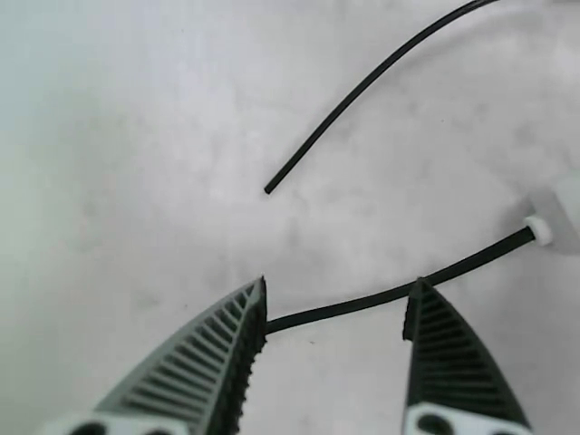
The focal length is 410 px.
Q: What distance is the spot at pixel (549, 350) from the camera at?
Options: 4 cm | 14 cm | 7 cm
A: 14 cm
Q: From this vantage point, how far off is the spot at pixel (210, 99)?
Options: 17 cm | 24 cm
A: 17 cm
Q: What is the distance between the camera and the spot at pixel (164, 387)?
Options: 9 cm | 13 cm
A: 9 cm
Q: So is the white plug @ (562, 213) further from the camera than 28 cm, would you say?
Options: No | Yes
A: No
Q: How much more depth does the spot at pixel (57, 105) have than the spot at pixel (554, 24), in centimetres? Round it.
A: 3 cm
